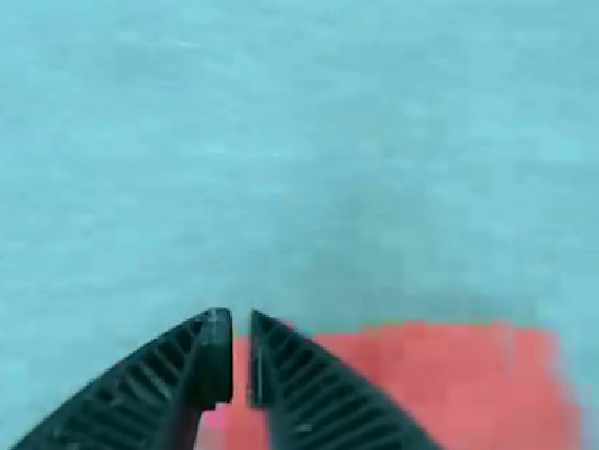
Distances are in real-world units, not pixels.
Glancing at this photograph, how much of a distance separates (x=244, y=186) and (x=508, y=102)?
162 millimetres

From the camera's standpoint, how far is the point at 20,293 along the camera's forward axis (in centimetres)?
25.7

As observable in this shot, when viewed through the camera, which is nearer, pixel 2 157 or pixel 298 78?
pixel 2 157

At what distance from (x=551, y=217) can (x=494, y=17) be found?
0.407 ft

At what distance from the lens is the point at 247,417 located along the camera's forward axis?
26.9 centimetres

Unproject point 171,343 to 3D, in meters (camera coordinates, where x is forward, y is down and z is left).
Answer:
(0.115, 0.022, 0.023)

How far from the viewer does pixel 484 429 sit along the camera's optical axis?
28.8 centimetres

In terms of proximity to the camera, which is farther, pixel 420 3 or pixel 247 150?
pixel 420 3

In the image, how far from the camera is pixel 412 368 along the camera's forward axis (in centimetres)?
29.2

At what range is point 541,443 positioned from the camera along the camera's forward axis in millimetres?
294

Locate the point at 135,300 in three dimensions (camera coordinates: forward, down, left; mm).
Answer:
(270, 33, 71)

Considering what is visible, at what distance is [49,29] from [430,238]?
8.43 inches

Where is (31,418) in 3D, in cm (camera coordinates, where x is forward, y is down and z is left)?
(24.5, 7.6, 10.5)

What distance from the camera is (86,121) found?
0.29 m

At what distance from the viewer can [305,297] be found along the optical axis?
29.2cm

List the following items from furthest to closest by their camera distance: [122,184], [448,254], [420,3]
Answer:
[420,3] → [448,254] → [122,184]

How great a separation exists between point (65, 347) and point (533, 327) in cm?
21.8

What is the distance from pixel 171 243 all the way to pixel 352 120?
11.6 cm

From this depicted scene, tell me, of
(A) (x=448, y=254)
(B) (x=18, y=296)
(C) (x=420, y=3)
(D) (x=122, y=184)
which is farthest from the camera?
(C) (x=420, y=3)

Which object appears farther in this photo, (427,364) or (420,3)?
(420,3)

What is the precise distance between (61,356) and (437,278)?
177 millimetres

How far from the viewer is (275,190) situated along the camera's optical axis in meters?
0.30

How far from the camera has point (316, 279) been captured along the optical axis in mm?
296
